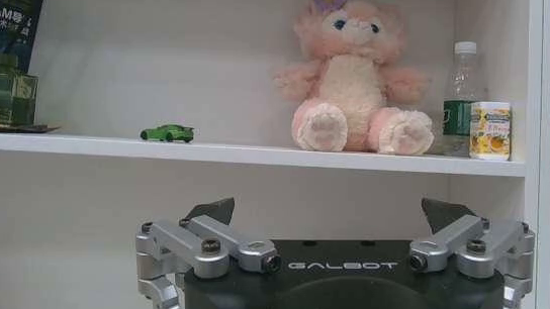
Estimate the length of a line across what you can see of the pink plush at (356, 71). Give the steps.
Real span ≈ 21.4 cm
Opposite edges: (288, 68), (423, 74)
Span in the image = √((423 - 288)² + (74 - 68)²) = 135 px
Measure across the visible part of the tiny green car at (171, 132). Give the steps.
Real span ≈ 7.6 cm
Opposite edges: (142, 131), (193, 134)
Span in the image = √((193 - 142)² + (134 - 131)²) = 51 px
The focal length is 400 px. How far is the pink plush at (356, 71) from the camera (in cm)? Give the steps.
Depth = focal length · real span / span in the image = 400 · 21.4 / 135 = 63.4 cm
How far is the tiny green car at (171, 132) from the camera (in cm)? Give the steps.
Depth = focal length · real span / span in the image = 400 · 7.6 / 51 = 59.6 cm
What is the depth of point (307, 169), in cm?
72.3
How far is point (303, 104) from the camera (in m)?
0.566
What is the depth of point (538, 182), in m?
0.505
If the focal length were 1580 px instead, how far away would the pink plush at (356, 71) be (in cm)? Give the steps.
Depth = focal length · real span / span in the image = 1580 · 21.4 / 135 = 250.5 cm
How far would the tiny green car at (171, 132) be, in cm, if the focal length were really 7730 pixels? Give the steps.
Depth = focal length · real span / span in the image = 7730 · 7.6 / 51 = 1151.9 cm
